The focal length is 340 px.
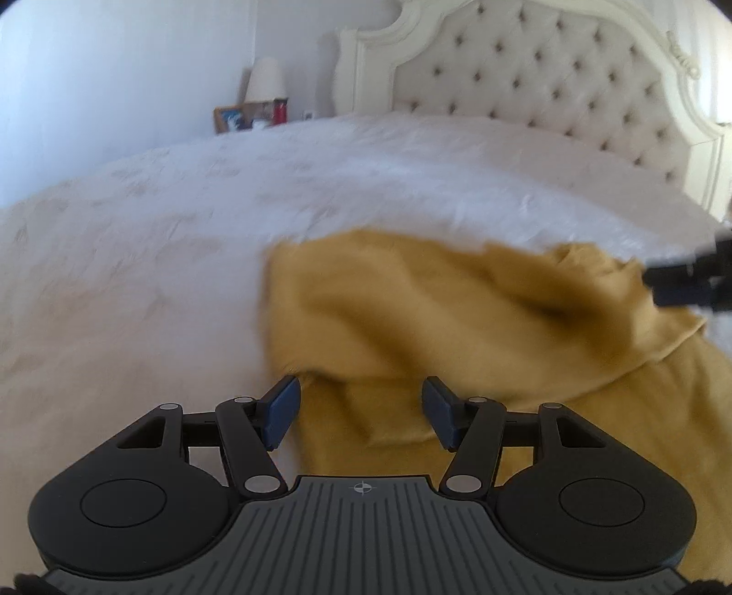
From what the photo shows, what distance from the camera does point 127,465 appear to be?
54 mm

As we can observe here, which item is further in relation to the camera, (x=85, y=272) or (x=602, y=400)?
(x=85, y=272)

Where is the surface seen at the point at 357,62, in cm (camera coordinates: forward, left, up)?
(117.7, 2.4, 103.2)

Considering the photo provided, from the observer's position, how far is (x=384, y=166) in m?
0.57

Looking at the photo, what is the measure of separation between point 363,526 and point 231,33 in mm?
1866

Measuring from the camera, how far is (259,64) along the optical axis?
1.23 m

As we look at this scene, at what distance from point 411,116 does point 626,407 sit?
48.05 inches

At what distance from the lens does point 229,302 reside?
0.684 ft

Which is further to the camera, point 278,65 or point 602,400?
point 278,65

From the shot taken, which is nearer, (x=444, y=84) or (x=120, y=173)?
(x=120, y=173)

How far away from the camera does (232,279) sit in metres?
0.23

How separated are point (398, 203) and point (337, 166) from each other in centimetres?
19.7

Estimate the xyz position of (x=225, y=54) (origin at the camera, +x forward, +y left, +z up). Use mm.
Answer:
(1193, 664, 1198)

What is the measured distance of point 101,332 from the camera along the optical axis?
16.8cm

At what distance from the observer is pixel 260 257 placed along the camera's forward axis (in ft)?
0.84

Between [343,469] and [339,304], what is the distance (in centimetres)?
9.7

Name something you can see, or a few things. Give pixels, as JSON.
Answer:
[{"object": "yellow garment", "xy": [457, 311]}]

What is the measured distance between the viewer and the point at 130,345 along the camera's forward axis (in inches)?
6.44
